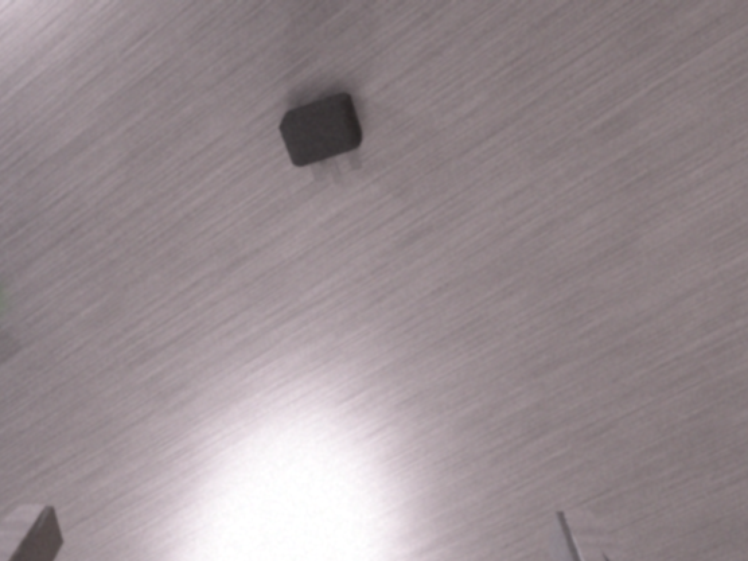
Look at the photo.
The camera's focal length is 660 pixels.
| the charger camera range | 34.4 cm |
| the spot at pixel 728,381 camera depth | 46.2 cm |
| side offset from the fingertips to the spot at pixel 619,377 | right 18.8 cm |
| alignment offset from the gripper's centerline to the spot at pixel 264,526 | left 6.7 cm, then down 29.9 cm |
